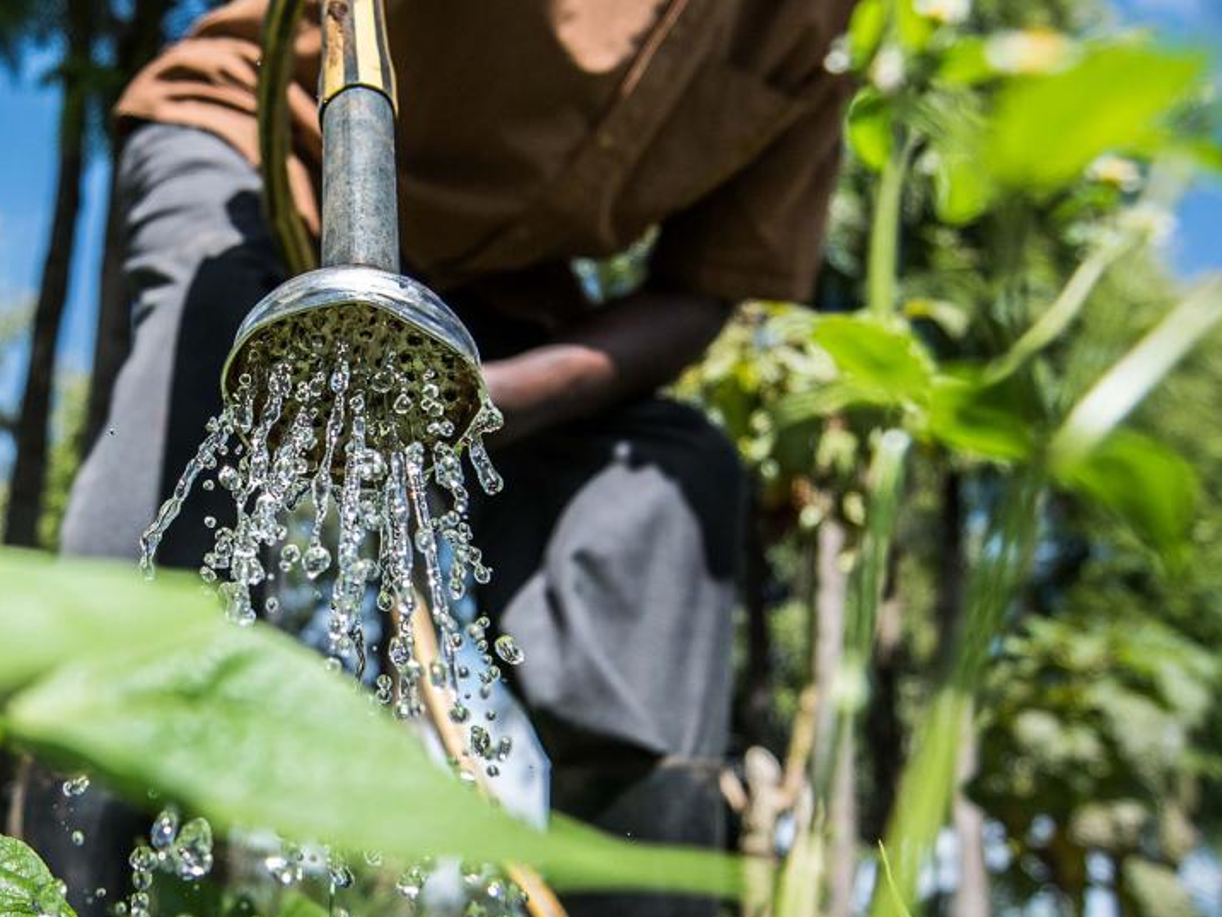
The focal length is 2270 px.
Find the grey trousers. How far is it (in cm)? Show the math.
Position in the image: (545, 542)
Endpoints: (122, 207), (722, 808)
Size in pixels = √((722 - 122)² + (808 - 207)²) = 849 px
Physical size ≈ 53.3 cm
Distance = focal length × physical size / size in pixels = 2270 × 53.3 / 849 = 142.5 cm
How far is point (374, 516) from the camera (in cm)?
97.9
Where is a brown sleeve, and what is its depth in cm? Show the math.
Position in the image: (762, 216)
Endpoints: (697, 292), (847, 89)
Size in pixels = √((847 - 697)² + (292 - 89)²) = 252 px
Physical size ≈ 17.9 cm
Distance = focal length × physical size / size in pixels = 2270 × 17.9 / 252 = 161.2 cm
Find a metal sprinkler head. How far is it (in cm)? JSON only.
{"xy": [362, 234], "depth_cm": 88.2}
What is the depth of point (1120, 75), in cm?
57.9
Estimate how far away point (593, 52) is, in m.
1.408
